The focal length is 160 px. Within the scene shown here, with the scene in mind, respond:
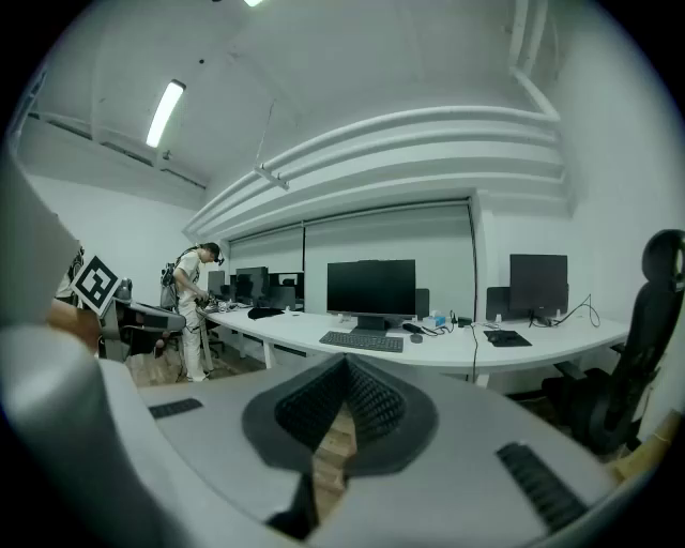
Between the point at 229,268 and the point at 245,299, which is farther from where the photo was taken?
the point at 229,268

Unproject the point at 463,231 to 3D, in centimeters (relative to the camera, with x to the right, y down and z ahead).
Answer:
(106.0, -36.4, 123.7)

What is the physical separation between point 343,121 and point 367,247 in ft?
5.02

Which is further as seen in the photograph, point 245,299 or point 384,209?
point 245,299

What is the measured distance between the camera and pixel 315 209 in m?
1.62

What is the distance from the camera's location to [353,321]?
1.23m

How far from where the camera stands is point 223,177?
2.50 meters

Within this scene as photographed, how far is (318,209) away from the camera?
1.61 m

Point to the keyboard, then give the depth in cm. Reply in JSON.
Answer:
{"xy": [364, 343], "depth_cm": 76.7}

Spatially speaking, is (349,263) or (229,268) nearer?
(349,263)

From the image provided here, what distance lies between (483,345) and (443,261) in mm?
860

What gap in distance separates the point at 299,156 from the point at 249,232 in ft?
5.54

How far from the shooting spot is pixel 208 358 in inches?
58.69

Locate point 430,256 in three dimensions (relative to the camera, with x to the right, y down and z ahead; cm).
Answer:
(77.1, -14.5, 135.8)

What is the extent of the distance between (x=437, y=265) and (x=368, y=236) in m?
0.71

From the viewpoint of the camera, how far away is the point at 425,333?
868 mm

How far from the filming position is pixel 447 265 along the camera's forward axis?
1.30 m

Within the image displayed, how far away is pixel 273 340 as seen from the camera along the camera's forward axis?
3.009 ft
